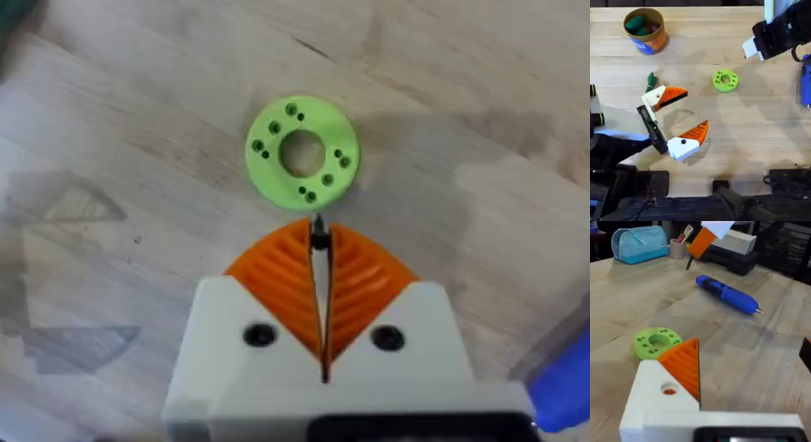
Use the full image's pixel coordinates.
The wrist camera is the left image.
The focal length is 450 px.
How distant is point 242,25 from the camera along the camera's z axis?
36.0cm

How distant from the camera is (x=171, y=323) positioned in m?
0.415

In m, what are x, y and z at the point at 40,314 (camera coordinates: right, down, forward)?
(-0.234, 0.087, 0.425)

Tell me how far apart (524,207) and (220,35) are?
287mm

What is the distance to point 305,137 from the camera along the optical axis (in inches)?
14.59

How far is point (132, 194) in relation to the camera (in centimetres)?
39.3

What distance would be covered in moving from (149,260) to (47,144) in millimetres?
132

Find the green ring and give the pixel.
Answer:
(303, 151)

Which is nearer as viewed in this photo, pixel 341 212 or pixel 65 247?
pixel 341 212

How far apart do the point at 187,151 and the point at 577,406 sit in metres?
0.379

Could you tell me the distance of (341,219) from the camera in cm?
38.2

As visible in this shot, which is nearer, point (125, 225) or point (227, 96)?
point (227, 96)

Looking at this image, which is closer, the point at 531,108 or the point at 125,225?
the point at 531,108

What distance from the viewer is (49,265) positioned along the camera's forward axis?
1.358 feet

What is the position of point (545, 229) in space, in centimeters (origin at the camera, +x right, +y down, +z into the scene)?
(21.0, 0.7, 37.1)

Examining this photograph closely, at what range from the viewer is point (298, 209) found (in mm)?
364

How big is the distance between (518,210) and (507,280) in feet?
0.202

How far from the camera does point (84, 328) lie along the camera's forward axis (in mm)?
424

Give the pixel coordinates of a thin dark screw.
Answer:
(316,233)
